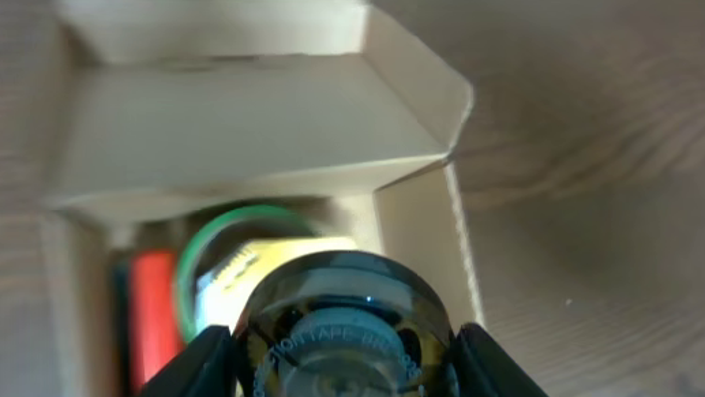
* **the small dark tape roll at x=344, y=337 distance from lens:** 7.9 cm.
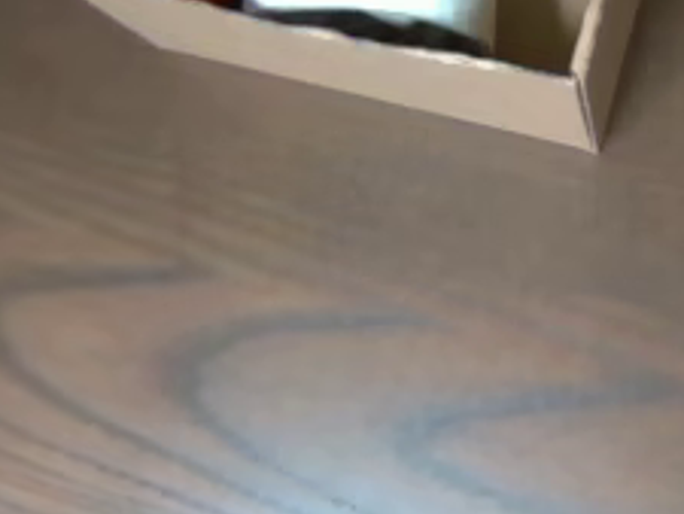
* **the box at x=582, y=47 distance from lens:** 28.5 cm.
